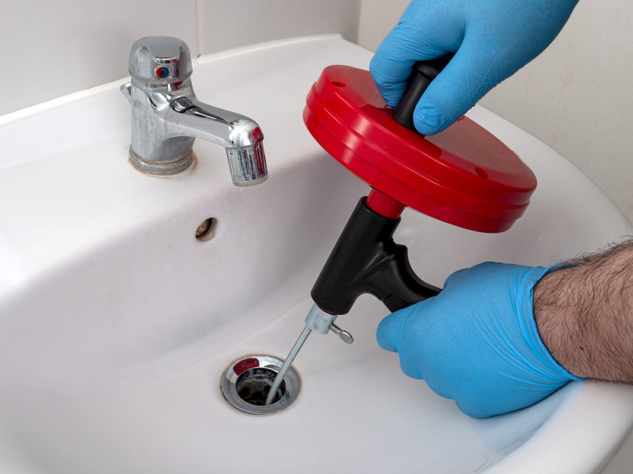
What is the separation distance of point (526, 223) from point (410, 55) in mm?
234

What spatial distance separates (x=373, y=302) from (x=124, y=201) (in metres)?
0.27

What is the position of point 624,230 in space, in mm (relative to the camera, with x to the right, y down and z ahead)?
(264, -5, 552)

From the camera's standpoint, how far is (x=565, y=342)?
1.35 feet

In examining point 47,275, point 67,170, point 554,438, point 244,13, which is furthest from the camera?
point 244,13

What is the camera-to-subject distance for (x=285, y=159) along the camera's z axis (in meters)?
0.59

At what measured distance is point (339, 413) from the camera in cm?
55

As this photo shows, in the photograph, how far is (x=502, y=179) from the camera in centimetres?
46

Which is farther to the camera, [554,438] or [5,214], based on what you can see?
[5,214]

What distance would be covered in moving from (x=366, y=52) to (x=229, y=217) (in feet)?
1.12

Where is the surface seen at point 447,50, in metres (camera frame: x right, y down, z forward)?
(0.09, -0.13, 0.45)

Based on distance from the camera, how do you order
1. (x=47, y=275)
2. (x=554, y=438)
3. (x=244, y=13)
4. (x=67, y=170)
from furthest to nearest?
1. (x=244, y=13)
2. (x=67, y=170)
3. (x=47, y=275)
4. (x=554, y=438)

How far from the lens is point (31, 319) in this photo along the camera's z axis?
45 cm

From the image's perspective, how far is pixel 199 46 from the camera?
0.67 metres

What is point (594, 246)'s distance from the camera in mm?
543

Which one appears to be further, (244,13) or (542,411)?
(244,13)

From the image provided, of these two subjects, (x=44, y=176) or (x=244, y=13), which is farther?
(x=244, y=13)

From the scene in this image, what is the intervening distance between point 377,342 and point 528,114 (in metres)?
0.41

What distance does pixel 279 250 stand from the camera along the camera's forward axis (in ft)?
2.07

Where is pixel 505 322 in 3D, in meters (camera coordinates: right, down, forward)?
(0.13, 0.06, 0.44)

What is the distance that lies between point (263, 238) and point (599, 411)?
0.33m

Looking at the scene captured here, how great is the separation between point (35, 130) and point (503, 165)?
0.39 meters

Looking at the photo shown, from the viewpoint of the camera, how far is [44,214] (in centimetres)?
48
